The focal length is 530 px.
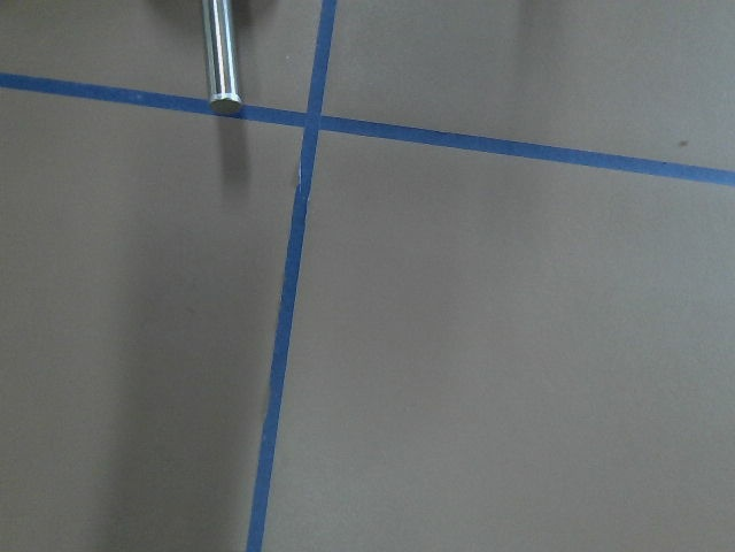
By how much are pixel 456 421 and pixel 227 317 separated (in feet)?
0.551

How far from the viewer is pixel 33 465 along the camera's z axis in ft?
1.126

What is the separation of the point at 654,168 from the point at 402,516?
0.296m

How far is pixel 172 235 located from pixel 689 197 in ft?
1.176

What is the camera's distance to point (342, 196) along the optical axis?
0.362m

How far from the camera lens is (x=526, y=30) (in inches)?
14.73

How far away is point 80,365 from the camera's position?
348 millimetres

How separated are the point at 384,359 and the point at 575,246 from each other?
0.154 metres

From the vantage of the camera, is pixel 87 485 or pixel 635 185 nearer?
pixel 87 485

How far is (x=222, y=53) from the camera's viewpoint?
1.012ft

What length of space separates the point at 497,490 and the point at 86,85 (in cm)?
38.8

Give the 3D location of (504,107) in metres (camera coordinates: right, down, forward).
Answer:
(0.095, -0.116, 0.370)

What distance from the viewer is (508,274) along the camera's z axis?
14.34 inches

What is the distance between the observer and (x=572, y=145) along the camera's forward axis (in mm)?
371

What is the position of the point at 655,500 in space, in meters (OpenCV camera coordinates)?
(0.195, 0.154, 0.360)

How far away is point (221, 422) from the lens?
35.0 cm

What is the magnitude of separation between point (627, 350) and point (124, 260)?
0.346 metres

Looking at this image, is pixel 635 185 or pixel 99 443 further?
pixel 635 185

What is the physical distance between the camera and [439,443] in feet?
1.167

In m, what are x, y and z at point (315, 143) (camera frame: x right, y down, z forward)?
(-0.037, -0.089, 0.363)

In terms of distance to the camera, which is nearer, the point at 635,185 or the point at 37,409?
the point at 37,409
